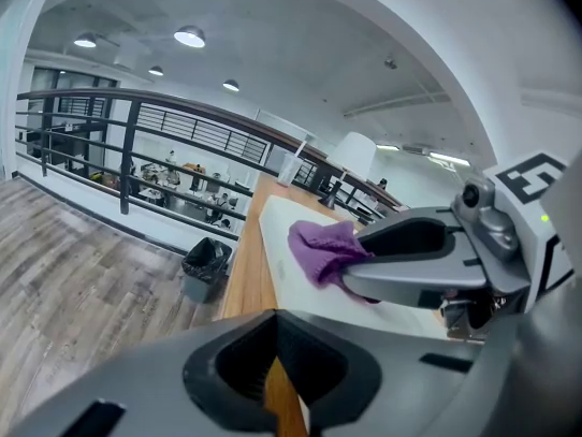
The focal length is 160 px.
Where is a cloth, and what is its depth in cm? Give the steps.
Position in the image: (323, 252)
Edges: (301, 267), (353, 233)
Size in the image = sqrt((353 - 301)**2 + (267 - 233)**2) = 62 px
True size ~ 5.2 cm
Depth = focal length * true size / size in the image = 160 * 5.2 / 62 = 13.4 cm
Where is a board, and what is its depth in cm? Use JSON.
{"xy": [281, 257], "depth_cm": 19.7}
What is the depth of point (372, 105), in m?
3.451
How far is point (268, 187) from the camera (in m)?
0.637
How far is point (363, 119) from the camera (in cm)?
453.9
